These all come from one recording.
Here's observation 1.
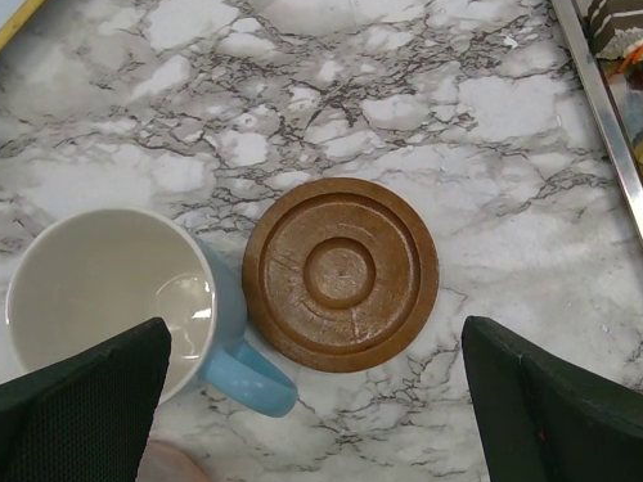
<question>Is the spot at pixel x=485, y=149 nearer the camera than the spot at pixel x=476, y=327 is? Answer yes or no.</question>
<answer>No.</answer>
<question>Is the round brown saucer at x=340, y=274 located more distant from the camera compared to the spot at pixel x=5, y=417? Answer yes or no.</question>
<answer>Yes.</answer>
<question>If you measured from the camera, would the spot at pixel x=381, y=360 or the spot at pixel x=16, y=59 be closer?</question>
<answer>The spot at pixel x=381, y=360.</answer>
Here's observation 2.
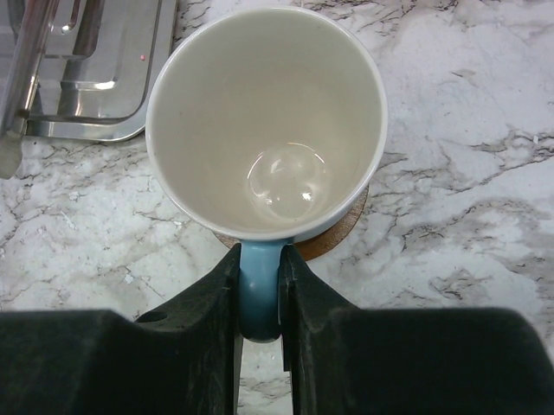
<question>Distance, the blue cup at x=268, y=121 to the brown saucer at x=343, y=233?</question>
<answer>8.2 centimeters.</answer>
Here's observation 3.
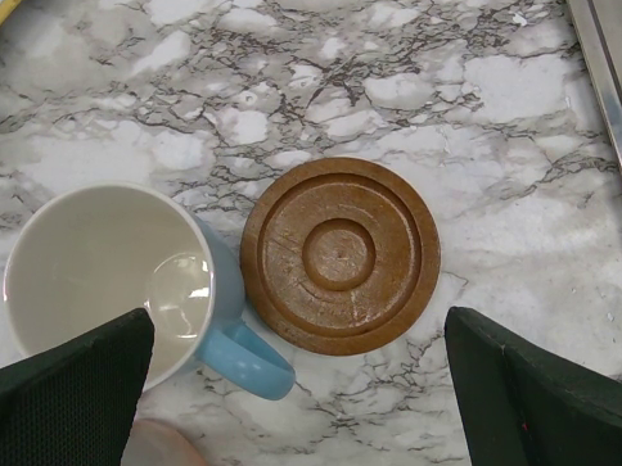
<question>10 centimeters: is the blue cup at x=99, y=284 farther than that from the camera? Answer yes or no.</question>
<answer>Yes.</answer>
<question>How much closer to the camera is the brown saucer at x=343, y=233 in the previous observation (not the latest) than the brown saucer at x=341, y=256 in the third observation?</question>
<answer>7.6 centimeters.</answer>
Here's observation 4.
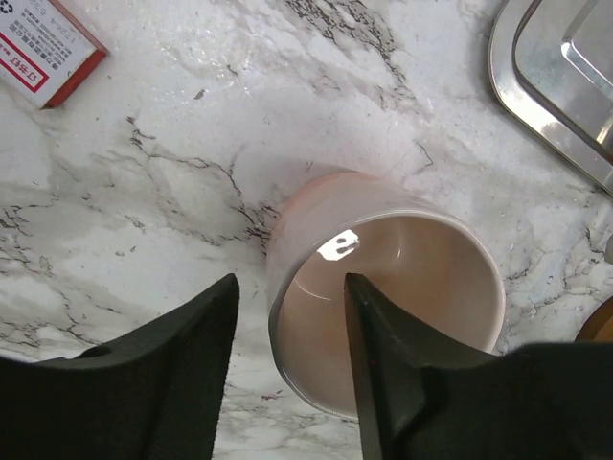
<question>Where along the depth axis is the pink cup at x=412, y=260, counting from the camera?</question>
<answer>20.0 centimeters.</answer>
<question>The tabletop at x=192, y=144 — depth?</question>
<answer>18.9 centimeters.</answer>
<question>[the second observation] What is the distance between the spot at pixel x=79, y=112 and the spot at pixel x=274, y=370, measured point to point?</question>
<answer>22.8 centimeters.</answer>
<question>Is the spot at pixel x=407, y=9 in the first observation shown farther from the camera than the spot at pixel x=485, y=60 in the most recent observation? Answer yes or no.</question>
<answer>Yes.</answer>
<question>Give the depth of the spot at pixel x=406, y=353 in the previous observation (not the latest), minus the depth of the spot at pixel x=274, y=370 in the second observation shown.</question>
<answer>6.3 centimeters.</answer>
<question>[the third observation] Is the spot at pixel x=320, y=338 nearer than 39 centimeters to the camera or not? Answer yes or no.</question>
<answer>Yes.</answer>
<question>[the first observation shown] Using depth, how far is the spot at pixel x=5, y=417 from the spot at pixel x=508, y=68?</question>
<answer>30.8 centimeters.</answer>
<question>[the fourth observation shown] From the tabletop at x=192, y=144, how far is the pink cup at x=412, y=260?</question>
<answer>12.9 centimeters.</answer>
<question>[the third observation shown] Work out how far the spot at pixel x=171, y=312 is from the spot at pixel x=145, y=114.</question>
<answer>12.1 centimeters.</answer>
